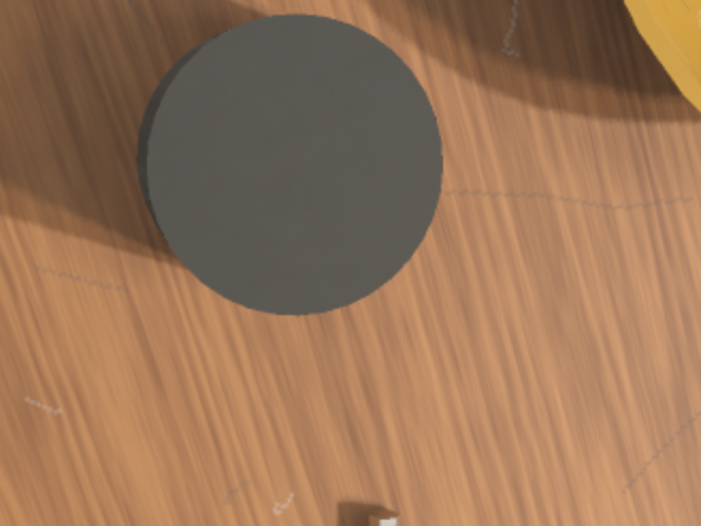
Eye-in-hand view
Input: does the cap at <290, 162> exceed 99 mm in distance from the camera
Return JSON.
Output: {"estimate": true}
Input: From the camera's point of view, is the point at <408, 3> more than 420 mm away? Return JSON.
Output: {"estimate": false}
Input: I'd like the distance from the camera to the point at <636, 384>. Report lengths in millimeters. Return JSON.
Output: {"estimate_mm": 224}
Input: How far from the camera would you say the point at <15, 377> is in millimeters? Return JSON.
Output: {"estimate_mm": 196}
Input: Depth reading at the point at <388, 41> in millimeters? Return JSON.
Output: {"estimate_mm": 203}
Input: i need the depth for the point at <663, 503>
Report lengths in millimeters. Return JSON.
Output: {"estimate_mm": 229}
Input: Give the depth of the point at <638, 292> relative to the camera. Report lengths in millimeters. Return JSON.
Output: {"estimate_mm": 221}
Input: How far does the camera sit from the point at <467, 348> in millimeters? Return JSON.
Output: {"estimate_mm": 215}
